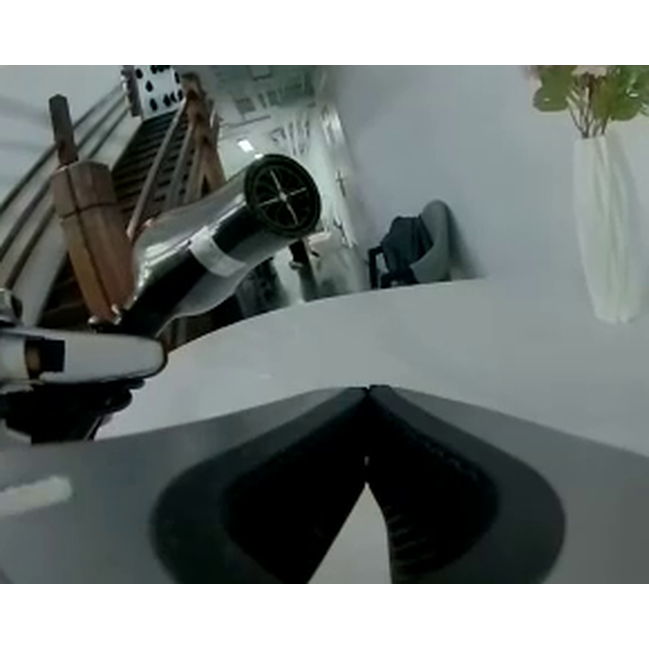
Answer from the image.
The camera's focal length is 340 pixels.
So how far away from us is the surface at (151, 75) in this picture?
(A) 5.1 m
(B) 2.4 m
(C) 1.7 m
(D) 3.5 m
A
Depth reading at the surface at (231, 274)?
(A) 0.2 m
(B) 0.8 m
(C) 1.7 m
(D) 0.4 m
A
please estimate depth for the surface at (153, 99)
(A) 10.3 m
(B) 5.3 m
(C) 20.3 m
B
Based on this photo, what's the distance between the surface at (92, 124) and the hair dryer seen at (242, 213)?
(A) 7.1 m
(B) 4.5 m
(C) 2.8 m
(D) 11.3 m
B
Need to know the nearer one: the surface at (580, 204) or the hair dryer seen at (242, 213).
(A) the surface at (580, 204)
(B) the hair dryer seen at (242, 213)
B
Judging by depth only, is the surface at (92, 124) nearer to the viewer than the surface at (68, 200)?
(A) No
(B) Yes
A
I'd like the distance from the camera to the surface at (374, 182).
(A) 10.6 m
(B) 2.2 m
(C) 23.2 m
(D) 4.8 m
B
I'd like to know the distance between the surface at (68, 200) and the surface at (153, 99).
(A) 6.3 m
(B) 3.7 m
A
